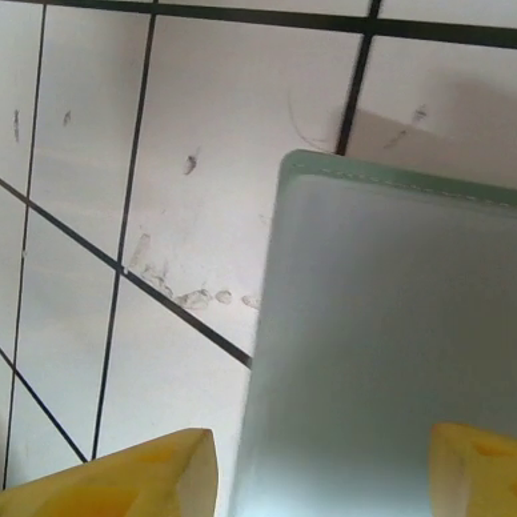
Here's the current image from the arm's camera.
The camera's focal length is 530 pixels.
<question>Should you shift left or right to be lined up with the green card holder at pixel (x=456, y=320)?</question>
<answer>Right!</answer>
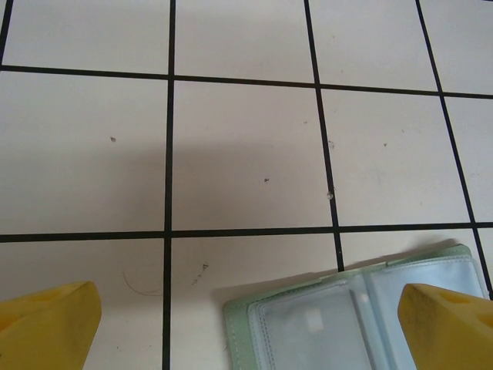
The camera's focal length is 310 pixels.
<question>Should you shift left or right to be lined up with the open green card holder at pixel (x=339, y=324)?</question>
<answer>Right!</answer>
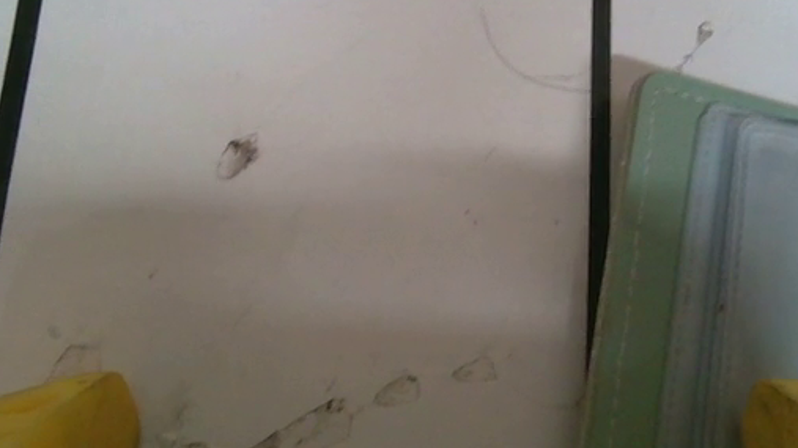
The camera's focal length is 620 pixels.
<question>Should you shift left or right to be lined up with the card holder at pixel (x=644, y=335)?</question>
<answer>Right!</answer>
